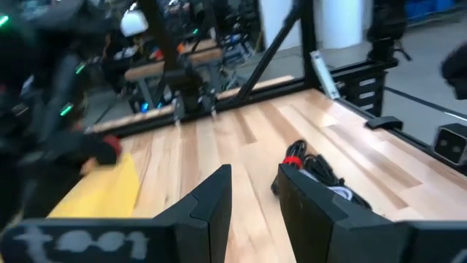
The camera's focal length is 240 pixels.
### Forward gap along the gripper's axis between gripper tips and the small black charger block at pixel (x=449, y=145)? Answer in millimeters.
213

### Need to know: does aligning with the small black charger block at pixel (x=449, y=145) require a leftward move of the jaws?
no

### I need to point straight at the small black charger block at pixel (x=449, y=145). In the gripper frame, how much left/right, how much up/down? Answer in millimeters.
right 296, down 73

